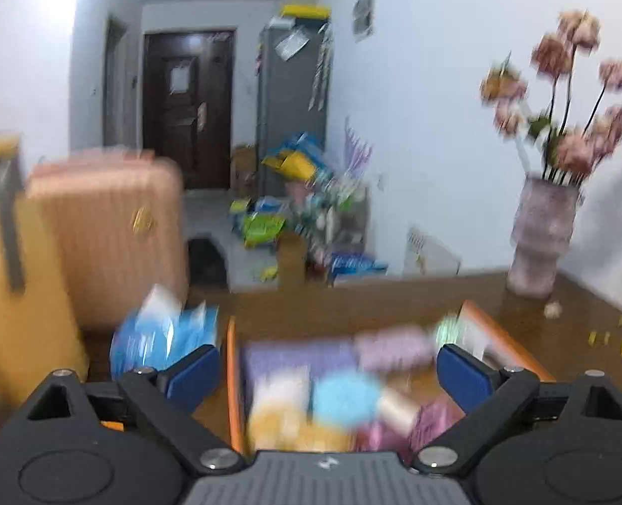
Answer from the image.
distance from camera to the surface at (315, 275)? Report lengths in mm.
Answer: roughly 2353 mm
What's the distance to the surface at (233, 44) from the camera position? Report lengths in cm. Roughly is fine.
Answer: roughly 408 cm
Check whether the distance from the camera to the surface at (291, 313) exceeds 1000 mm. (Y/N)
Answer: N
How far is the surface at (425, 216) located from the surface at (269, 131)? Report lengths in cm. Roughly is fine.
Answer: roughly 182 cm
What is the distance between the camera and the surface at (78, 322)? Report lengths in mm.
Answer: roughly 488 mm
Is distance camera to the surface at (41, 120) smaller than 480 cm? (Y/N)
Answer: Y
